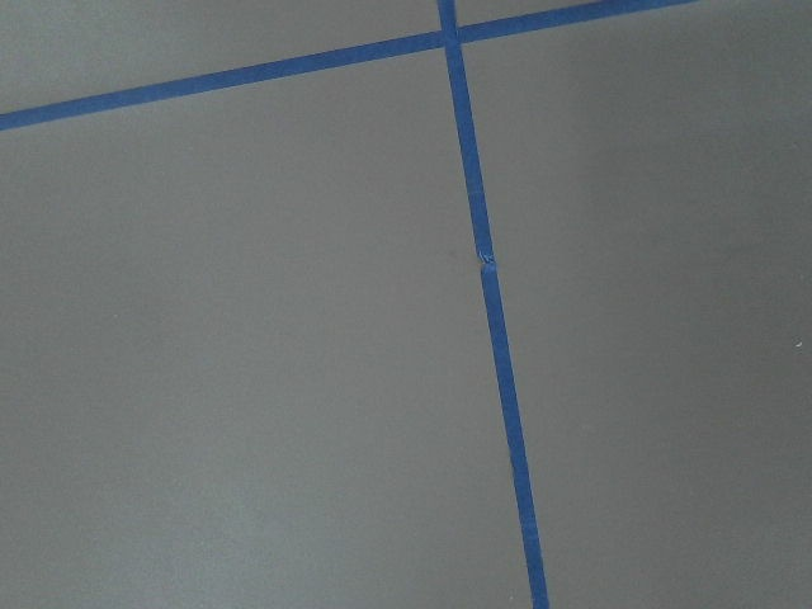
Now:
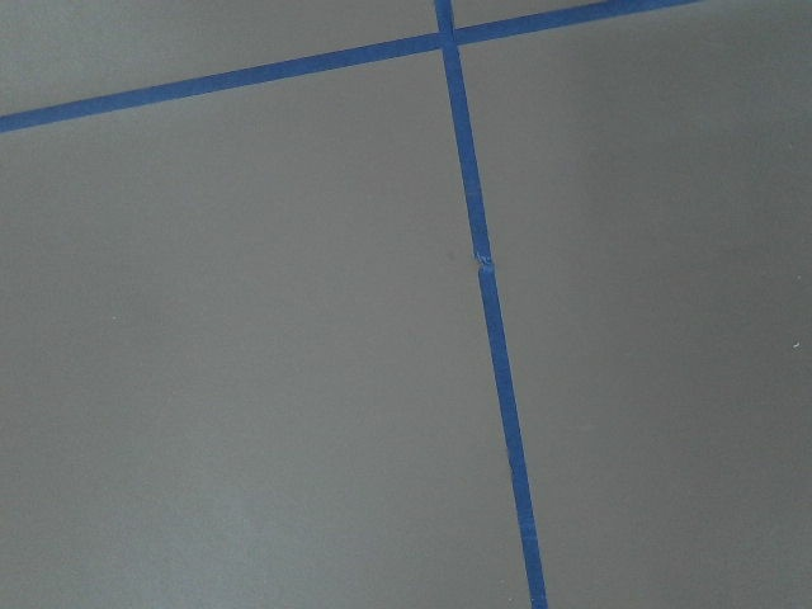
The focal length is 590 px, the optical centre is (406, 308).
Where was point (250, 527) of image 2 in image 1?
[251, 525]
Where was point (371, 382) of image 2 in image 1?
[372, 381]
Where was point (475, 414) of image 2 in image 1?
[476, 413]
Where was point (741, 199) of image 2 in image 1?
[744, 199]
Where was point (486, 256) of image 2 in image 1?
[488, 255]
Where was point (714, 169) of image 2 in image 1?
[717, 168]
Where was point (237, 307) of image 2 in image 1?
[239, 306]
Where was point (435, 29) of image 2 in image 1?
[438, 28]
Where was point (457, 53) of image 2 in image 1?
[459, 52]
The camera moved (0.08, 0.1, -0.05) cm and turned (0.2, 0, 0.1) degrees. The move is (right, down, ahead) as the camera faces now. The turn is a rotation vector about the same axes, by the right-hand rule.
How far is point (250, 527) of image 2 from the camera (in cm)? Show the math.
Same point in image 1: (251, 525)
Lens distortion: small
Without the rotation = (251, 525) rotated by (-0.2, 0, -0.1) degrees = (251, 528)
Parallax in x = 251 - 250 = 1 px, too small to triangulate
Depth ~ 37.6 cm
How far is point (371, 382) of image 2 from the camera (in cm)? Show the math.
Same point in image 1: (372, 381)
Lens distortion: small
Without the rotation = (372, 381) rotated by (-0.2, 0, -0.1) degrees = (372, 383)
Parallax in x = 372 - 371 = 1 px, too small to triangulate
Depth ~ 36.7 cm
